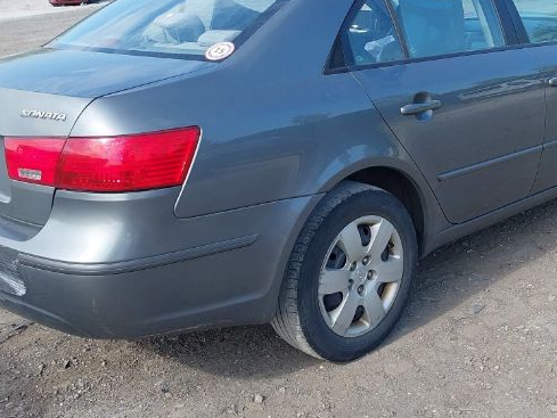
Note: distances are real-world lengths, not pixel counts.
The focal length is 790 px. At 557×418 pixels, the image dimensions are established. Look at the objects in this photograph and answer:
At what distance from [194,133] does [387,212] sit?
1024 millimetres

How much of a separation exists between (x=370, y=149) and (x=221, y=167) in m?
0.73

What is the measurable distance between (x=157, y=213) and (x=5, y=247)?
0.64 m

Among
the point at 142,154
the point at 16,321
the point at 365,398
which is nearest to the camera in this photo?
the point at 142,154

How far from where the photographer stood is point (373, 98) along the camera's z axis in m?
3.27

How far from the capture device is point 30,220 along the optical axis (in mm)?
2900

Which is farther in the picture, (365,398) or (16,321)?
(16,321)

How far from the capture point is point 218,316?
2990mm

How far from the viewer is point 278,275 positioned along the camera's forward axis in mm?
3049

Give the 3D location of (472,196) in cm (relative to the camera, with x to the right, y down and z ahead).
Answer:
(95, -6, 383)

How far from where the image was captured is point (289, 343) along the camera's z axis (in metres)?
3.30

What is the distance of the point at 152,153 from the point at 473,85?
1.71 meters

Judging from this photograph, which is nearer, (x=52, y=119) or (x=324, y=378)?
(x=52, y=119)

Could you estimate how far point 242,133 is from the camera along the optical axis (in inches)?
112

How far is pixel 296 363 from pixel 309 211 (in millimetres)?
773

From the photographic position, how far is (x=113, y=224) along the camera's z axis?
2711 millimetres

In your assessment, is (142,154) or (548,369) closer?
(142,154)

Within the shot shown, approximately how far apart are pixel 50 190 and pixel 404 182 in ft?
5.17

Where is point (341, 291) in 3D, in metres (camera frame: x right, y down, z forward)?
(0.26, 0.34, 3.31)

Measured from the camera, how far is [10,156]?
9.57 feet

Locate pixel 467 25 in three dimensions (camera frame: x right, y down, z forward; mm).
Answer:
(940, -911, 3848)

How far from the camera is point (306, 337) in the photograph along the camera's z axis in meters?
3.20

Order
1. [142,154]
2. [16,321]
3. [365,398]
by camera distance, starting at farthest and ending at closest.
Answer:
[16,321] > [365,398] > [142,154]
